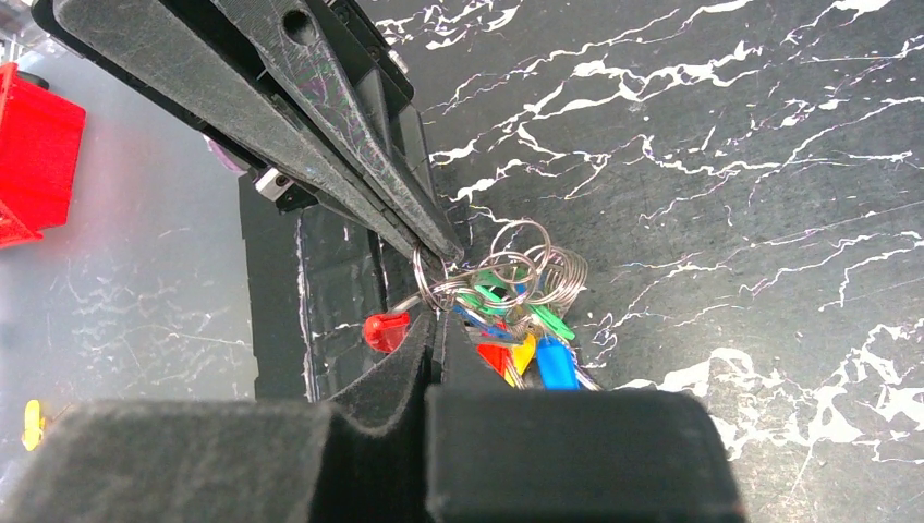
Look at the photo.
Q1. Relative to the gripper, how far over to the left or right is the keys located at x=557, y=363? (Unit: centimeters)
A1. right 6.4 cm

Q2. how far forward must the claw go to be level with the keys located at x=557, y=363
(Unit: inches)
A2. approximately 2.0 in

